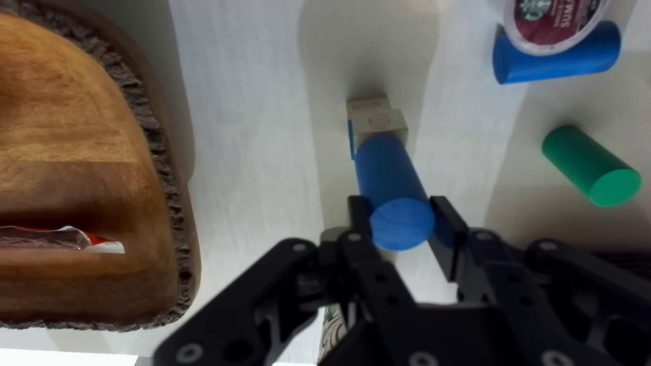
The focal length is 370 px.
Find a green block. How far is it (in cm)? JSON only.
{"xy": [590, 164], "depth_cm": 22.7}
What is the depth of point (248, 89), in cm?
25.1
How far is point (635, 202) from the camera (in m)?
0.30
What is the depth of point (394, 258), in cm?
33.6
